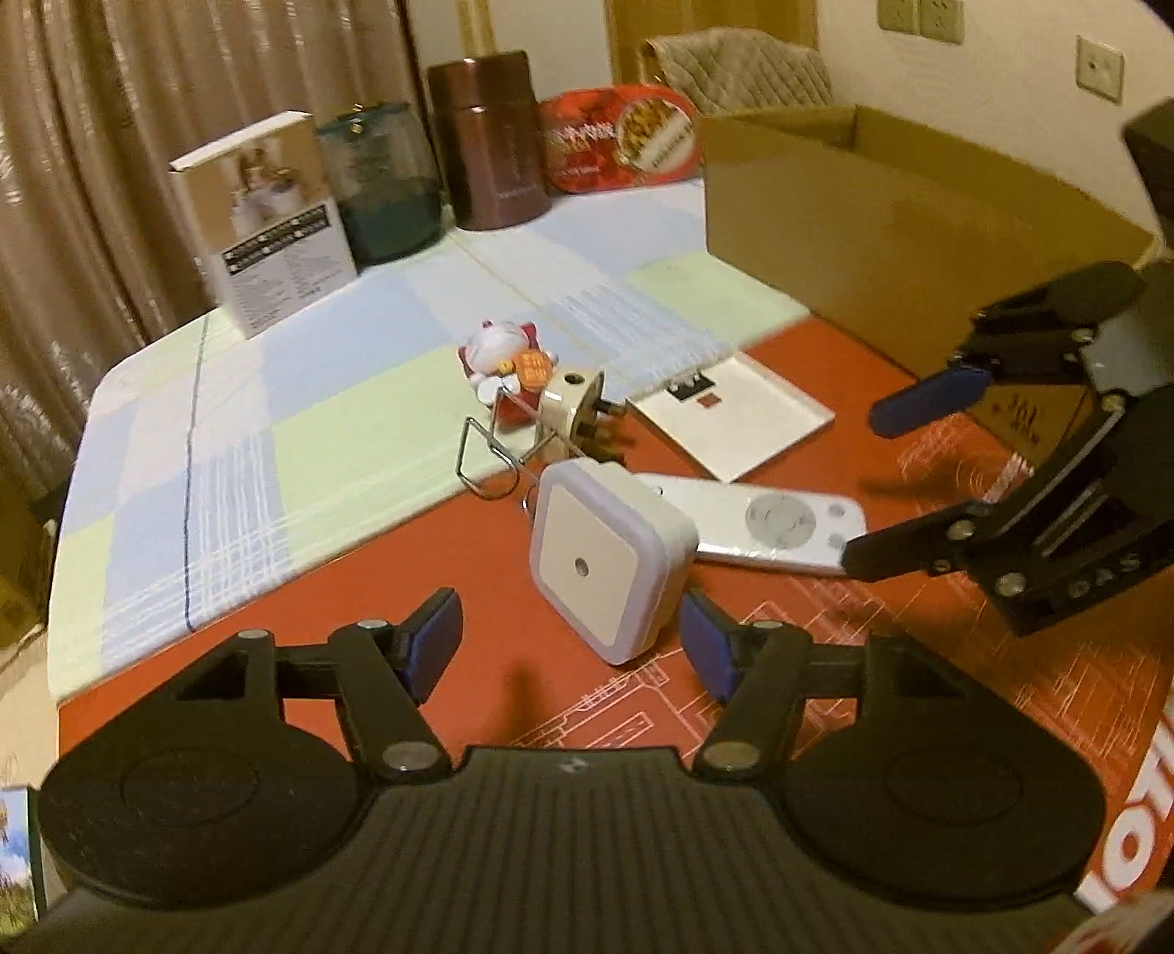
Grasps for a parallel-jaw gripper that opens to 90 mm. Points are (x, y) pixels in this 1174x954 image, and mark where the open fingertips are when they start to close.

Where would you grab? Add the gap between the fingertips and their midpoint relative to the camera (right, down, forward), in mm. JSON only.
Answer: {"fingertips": [[537, 616], [677, 495]], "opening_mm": 76, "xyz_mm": [15, 32, 207]}

